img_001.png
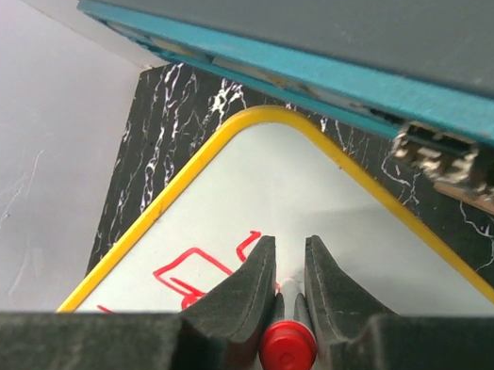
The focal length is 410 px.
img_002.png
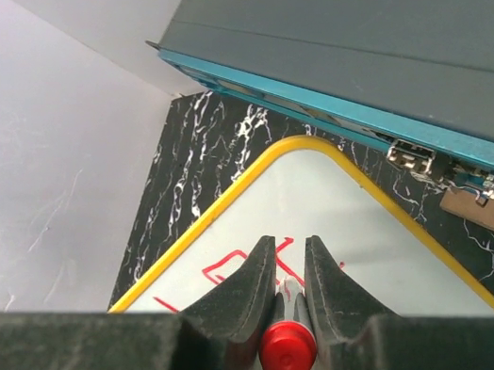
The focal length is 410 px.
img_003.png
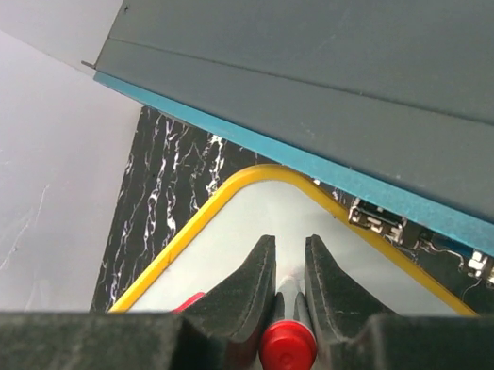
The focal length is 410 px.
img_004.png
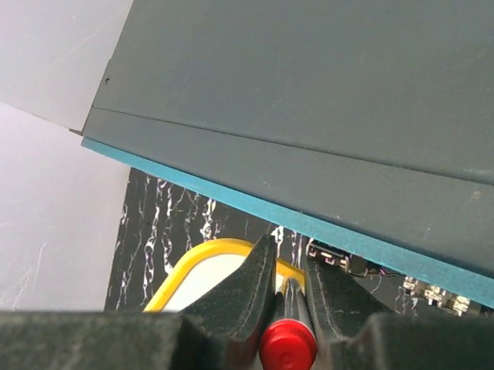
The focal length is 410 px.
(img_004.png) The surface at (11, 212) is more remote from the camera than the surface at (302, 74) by 61.0 cm.
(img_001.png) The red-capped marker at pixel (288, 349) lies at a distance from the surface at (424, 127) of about 5.1 cm.
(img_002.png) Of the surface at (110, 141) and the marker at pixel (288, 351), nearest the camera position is the marker at pixel (288, 351).
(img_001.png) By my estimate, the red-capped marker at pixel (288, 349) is 8.2 cm from the camera.
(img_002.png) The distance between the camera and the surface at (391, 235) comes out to 22.3 cm.
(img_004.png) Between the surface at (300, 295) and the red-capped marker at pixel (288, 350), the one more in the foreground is the red-capped marker at pixel (288, 350).
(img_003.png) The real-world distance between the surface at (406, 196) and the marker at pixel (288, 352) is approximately 3.8 cm.
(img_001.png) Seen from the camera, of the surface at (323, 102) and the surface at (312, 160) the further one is the surface at (312, 160).
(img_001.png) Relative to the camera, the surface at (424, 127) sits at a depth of 6.3 cm.
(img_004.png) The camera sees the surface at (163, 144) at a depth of 15.3 cm.
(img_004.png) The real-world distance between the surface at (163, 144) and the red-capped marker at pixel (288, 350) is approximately 9.6 cm.
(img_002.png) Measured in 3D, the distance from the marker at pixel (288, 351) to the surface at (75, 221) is 75.3 cm.
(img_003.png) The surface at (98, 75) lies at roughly 18.9 cm from the camera.
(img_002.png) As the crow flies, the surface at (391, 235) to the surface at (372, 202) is 2.4 cm.
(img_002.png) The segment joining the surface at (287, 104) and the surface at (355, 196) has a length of 8.0 cm.
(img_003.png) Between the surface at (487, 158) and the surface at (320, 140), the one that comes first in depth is the surface at (487, 158).
